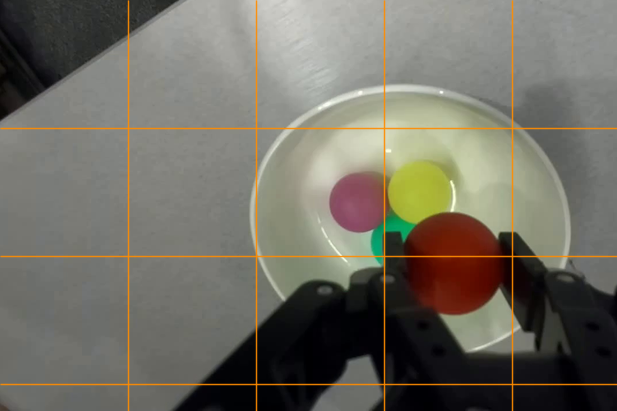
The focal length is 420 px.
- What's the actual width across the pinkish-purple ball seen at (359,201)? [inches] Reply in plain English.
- Just about 1.5 inches.
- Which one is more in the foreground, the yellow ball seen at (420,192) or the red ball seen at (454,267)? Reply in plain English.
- The red ball, I think.
